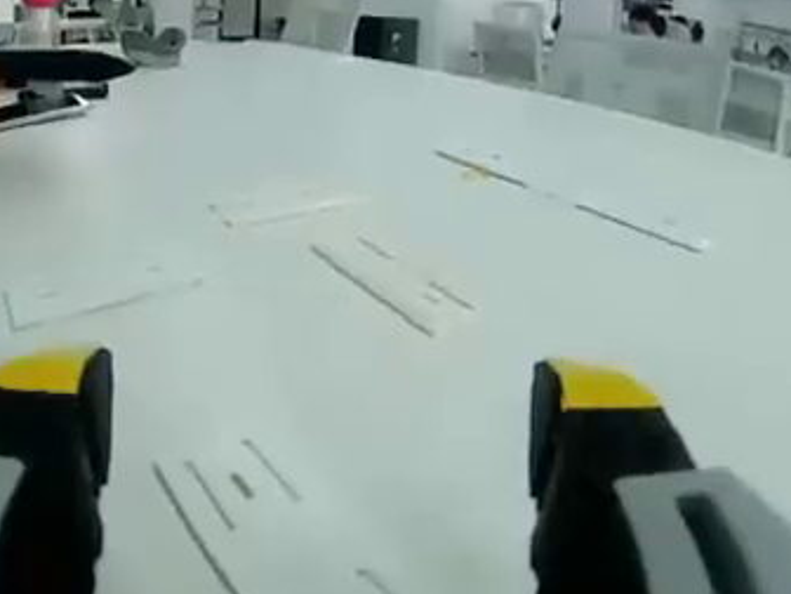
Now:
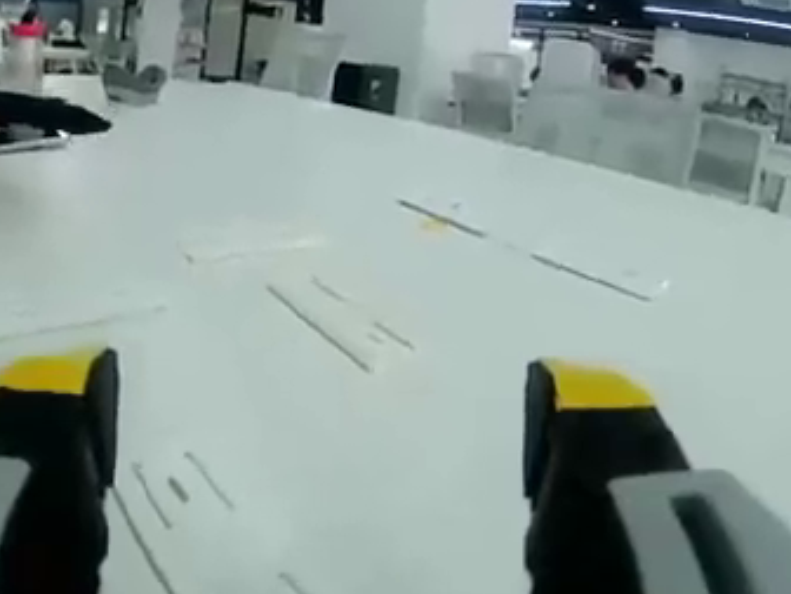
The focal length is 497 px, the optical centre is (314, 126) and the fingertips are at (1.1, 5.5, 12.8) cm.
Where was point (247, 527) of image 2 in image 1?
[316, 520]
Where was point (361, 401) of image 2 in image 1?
[422, 368]
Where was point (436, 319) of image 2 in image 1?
[489, 276]
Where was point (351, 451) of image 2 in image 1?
[419, 426]
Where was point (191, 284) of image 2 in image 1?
[229, 251]
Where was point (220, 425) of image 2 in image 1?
[269, 407]
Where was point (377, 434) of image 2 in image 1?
[444, 405]
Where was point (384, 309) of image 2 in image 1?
[437, 267]
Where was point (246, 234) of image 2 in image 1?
[280, 195]
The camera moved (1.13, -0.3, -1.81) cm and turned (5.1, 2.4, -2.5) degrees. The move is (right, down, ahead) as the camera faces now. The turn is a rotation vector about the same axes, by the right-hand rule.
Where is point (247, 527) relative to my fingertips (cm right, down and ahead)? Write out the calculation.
Same point in image 1: (316, 520)
Lens distortion: too large to triangulate
Depth: about 11.9 cm
Right of the camera: about -2.1 cm
Down from the camera: about 12.8 cm
From the fingertips = (right, down, depth) - fingertips = (-2.1, 12.8, 11.9) - (1.1, 5.5, 12.8) = (-3.2, 7.3, -0.9) cm
Would closing now pinch that exact spot? no
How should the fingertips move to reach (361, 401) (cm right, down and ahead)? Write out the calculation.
Same point in image 1: (422, 368)
Lens distortion: too large to triangulate
Depth: about 19.1 cm
Right of the camera: about 2.0 cm
Down from the camera: about 11.9 cm
From the fingertips = (right, down, depth) - fingertips = (2.0, 11.9, 19.1) - (1.1, 5.5, 12.8) = (0.9, 6.4, 6.3) cm
Would closing now pinch that exact spot? no
